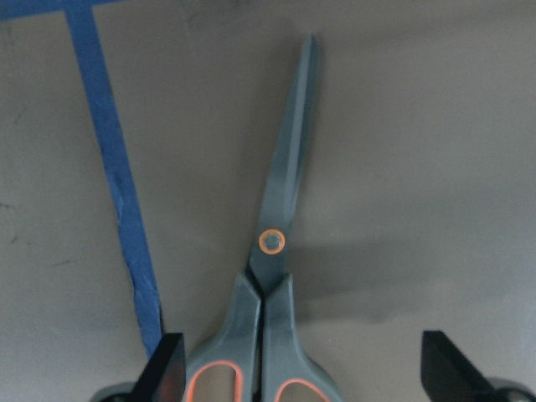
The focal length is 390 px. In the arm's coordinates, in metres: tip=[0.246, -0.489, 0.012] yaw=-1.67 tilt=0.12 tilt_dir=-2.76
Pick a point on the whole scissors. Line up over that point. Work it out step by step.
Whole scissors: at (260, 324)
Spot straight below the gripper: (298, 331)
Gap right in the picture ≈ -0.016 m
Gap up in the picture ≈ 0.001 m
Picture right, in the arm's axes = (cos(yaw), sin(yaw)) = (cos(-1.67), sin(-1.67)) = (-0.099, -0.995)
Picture up, in the arm's axes = (-sin(yaw), cos(yaw)) = (0.995, -0.099)
Move = gap right * picture right + gap up * picture up = -0.016 * (-0.099, -0.995) + 0.001 * (0.995, -0.099) = (0.003, 0.016) m
New position = tip + move = (0.246, -0.489) + (0.003, 0.016) = (0.249, -0.473) m
Distance to move = sqrt(0.003^2 + 0.016^2) = 0.016 m
Lined up before moving (within 0.02 m)? 0.016 < 0.02, so yes
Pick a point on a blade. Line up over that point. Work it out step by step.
Blade: at (278, 207)
Spot straight below the gripper: (298, 331)
Gap right in the picture ≈ -0.008 m
Gap up in the picture ≈ 0.053 m
Picture right, in the arm's axes = (cos(yaw), sin(yaw)) = (cos(-1.67), sin(-1.67)) = (-0.099, -0.995)
Picture up, in the arm's axes = (-sin(yaw), cos(yaw)) = (0.995, -0.099)
Move = gap right * picture right + gap up * picture up = -0.008 * (-0.099, -0.995) + 0.053 * (0.995, -0.099) = (0.054, 0.003) m
New position = tip + move = (0.246, -0.489) + (0.054, 0.003) = (0.300, -0.486) m
Distance to move = sqrt(0.054^2 + 0.003^2) = 0.054 m
Lined up before moving (within 0.02 m)? 0.054 >= 0.02, so no
